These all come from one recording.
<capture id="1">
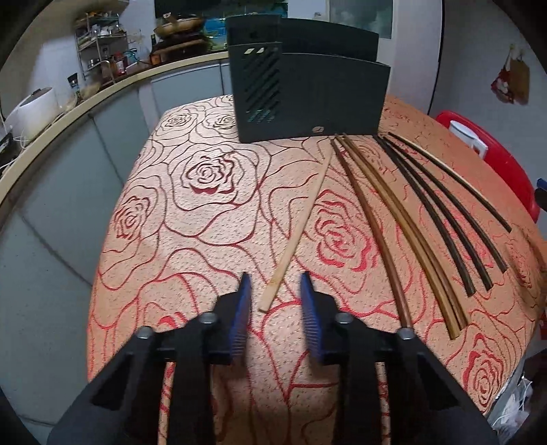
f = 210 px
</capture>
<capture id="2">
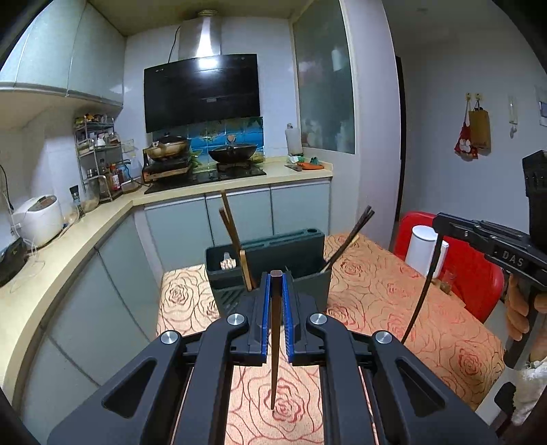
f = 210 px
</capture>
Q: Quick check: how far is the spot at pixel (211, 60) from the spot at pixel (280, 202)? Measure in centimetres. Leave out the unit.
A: 116.1
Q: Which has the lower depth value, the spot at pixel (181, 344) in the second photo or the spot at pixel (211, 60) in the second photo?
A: spot at pixel (181, 344) in the second photo
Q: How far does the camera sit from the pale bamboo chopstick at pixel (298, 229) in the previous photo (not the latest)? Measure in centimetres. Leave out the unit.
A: 15.8
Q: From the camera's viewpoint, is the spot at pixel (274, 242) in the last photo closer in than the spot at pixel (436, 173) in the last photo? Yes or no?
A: Yes
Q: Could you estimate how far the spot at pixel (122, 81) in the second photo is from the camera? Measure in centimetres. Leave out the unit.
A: 103.5
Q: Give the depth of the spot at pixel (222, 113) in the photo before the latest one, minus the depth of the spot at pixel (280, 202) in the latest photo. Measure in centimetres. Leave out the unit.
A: -88.3
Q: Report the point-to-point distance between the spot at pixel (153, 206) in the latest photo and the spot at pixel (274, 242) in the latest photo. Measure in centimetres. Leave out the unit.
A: 95.7
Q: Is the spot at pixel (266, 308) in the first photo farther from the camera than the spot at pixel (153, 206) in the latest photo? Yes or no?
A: No
